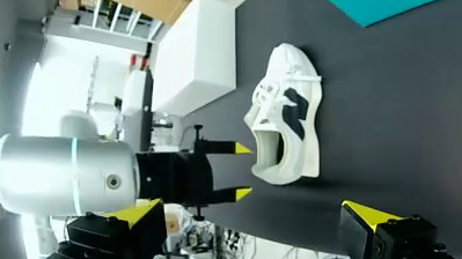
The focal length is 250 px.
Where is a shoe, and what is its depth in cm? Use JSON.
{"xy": [287, 97], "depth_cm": 44.3}
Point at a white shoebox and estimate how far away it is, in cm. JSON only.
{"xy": [195, 63], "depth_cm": 63.0}
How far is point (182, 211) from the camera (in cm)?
268.1
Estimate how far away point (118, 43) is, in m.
4.53
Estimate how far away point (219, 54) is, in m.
0.69
